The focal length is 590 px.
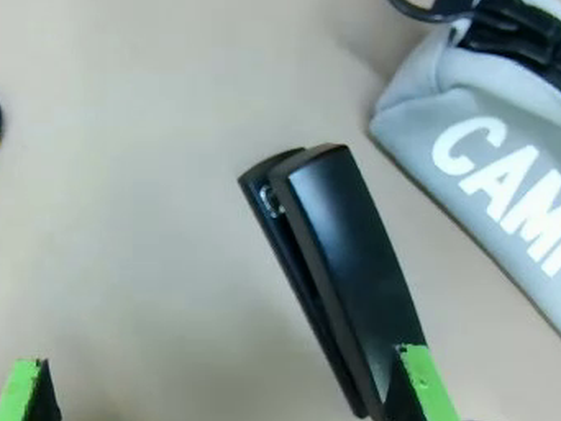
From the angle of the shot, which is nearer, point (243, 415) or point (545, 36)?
point (545, 36)

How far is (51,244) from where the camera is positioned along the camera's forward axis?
0.230 meters

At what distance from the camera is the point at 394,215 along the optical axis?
0.892 ft

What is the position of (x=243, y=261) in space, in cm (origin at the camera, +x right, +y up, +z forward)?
(-1.5, -2.1, 25.1)

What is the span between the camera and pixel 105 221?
237 millimetres

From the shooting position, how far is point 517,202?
256 mm

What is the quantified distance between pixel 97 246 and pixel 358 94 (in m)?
0.135

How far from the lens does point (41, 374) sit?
126mm

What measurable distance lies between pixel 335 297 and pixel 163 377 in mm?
80

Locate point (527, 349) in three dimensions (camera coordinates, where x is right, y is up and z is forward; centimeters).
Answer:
(12.8, -7.0, 28.6)

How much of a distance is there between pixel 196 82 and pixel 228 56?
1.9 centimetres

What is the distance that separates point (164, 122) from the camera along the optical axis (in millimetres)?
248

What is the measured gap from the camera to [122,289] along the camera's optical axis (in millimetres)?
236

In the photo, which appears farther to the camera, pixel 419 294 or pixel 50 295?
pixel 419 294

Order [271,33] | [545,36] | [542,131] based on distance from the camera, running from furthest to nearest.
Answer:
[271,33]
[542,131]
[545,36]

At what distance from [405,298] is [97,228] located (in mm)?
125

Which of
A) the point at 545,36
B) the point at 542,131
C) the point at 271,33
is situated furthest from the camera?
the point at 271,33

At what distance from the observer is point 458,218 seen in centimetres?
27.3

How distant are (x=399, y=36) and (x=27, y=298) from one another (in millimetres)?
209

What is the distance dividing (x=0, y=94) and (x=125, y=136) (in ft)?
0.187

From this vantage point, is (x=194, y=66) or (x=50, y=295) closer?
(x=50, y=295)

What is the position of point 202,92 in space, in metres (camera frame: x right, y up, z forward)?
(-0.033, 0.051, 0.253)

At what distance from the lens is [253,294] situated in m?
0.251
